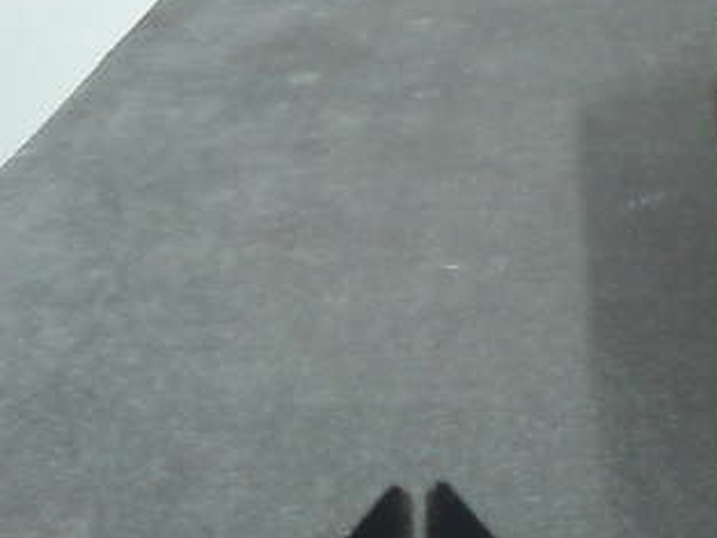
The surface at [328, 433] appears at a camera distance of 0.310 m.
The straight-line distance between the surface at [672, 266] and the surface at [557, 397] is 0.076 m.
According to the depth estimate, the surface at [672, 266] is 0.351 m from the camera.
